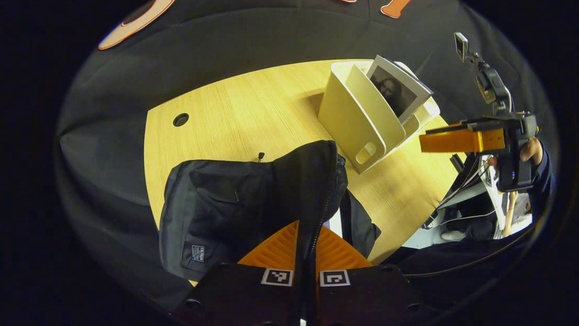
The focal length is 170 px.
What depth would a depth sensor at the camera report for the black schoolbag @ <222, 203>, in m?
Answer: 0.311 meters.
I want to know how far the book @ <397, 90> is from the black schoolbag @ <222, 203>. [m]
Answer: 0.481 meters.
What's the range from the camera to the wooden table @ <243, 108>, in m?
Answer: 0.480 meters.
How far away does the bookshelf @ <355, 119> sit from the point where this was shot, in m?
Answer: 0.322 meters.
